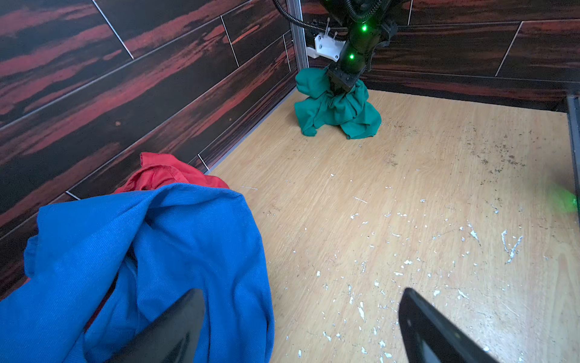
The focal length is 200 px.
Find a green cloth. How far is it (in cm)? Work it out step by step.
Position in the image: (335, 109)
Edge pixels: (301, 101), (372, 105)
Span in the image = √((372 − 301)² + (105 − 101)²) = 71 px
Real span ≈ 17.5 cm
Depth = focal length × real span / span in the image = 200 × 17.5 / 71 = 49.3 cm
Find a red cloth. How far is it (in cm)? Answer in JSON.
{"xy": [163, 172], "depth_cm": 34.4}
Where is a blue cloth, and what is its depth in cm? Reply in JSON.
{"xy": [175, 239], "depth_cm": 31.1}
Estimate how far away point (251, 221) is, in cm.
35.2
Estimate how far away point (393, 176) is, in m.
0.420
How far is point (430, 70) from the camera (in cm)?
53.6
